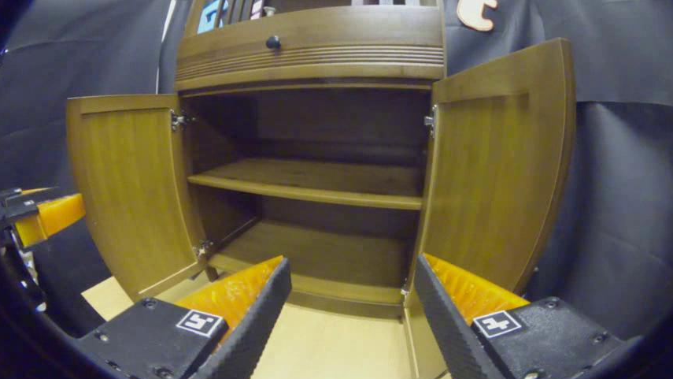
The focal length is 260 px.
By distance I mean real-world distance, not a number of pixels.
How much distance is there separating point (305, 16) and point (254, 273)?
0.432m

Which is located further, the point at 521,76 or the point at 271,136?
the point at 271,136

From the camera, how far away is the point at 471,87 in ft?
0.635

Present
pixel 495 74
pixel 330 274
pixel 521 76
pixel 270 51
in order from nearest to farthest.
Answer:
1. pixel 521 76
2. pixel 495 74
3. pixel 270 51
4. pixel 330 274

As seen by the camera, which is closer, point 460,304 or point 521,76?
point 460,304

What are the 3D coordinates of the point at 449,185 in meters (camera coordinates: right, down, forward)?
(0.137, -0.003, 0.284)

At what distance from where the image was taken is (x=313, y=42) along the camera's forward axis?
1.115 ft

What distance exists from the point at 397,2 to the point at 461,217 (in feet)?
2.055

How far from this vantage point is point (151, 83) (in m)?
0.818

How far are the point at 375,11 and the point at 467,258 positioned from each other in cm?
41.2

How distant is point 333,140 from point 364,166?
0.163 m

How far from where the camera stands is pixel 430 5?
11.96 inches

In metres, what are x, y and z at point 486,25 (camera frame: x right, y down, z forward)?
(0.573, -0.695, 0.627)

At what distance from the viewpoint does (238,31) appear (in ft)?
1.180

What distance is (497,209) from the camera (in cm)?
16.4

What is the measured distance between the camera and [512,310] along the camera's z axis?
7.0cm

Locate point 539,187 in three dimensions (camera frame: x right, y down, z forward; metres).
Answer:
(0.119, 0.003, 0.112)

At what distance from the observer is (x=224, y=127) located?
0.628m

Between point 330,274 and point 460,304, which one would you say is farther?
point 330,274

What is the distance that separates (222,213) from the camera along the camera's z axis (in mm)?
675

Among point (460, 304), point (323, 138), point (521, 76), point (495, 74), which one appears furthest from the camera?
point (323, 138)

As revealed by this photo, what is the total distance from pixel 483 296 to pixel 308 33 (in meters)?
0.441

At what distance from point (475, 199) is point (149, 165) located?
1.866 ft
